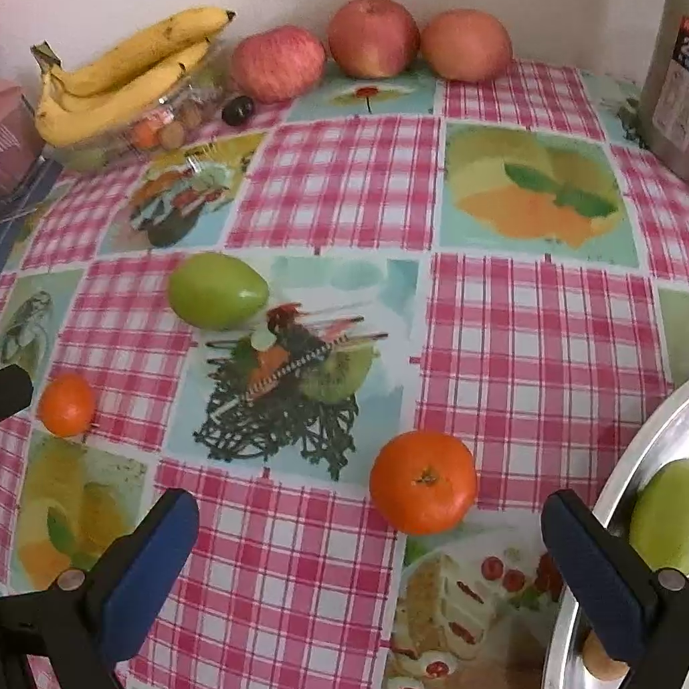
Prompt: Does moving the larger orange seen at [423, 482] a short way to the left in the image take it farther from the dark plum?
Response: no

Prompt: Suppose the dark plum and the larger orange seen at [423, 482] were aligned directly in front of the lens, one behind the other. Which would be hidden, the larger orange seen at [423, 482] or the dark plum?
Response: the dark plum

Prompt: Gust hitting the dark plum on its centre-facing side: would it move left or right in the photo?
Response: left

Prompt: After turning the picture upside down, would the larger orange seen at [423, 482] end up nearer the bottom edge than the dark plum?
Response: no

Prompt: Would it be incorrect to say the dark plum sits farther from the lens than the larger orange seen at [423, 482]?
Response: no

